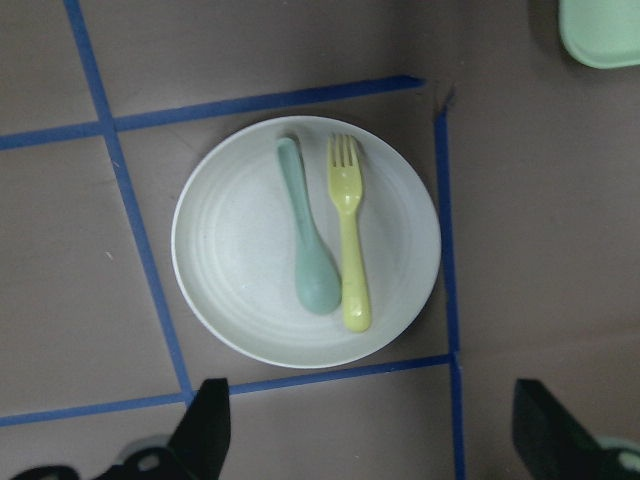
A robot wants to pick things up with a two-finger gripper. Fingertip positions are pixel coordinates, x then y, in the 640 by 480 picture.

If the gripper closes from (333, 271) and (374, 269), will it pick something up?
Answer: Yes

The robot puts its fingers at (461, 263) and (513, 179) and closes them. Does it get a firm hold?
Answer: No

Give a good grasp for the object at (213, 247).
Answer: [[327, 247], [373, 243]]

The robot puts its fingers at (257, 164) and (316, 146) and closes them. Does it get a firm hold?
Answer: Yes

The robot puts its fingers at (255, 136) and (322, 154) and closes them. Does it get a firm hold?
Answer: No

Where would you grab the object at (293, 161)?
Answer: [[260, 161], [313, 146]]

